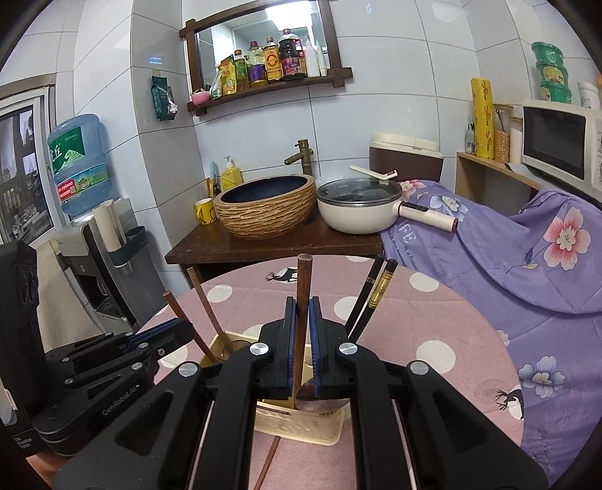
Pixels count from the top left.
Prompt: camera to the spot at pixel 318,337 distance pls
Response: around 8.6 centimeters

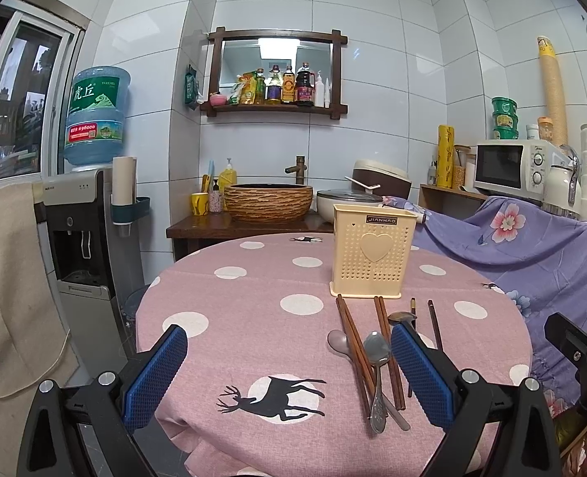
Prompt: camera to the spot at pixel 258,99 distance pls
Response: around 115.2 centimeters

